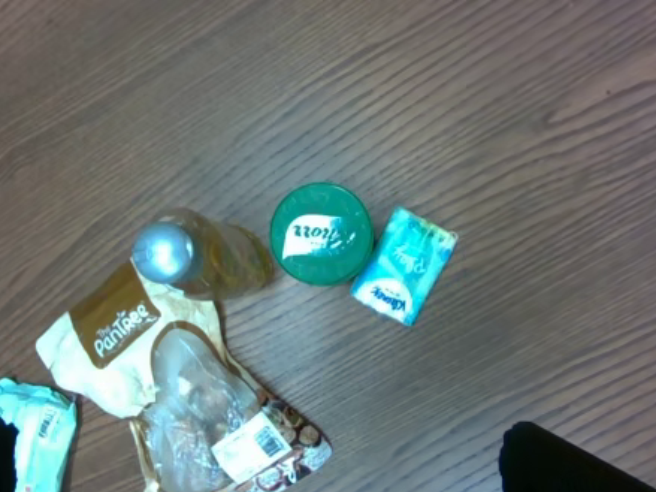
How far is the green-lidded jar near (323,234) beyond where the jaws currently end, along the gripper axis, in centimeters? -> 20.9 centimeters
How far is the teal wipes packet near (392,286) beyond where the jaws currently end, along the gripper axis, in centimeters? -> 24.3 centimeters
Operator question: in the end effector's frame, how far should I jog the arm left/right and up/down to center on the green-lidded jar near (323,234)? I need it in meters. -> 0.031 meters to the right; 0.034 meters down
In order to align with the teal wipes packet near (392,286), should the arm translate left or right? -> right
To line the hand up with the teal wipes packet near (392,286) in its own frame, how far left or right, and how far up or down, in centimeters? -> 8.6 centimeters to the right; 8.8 centimeters down
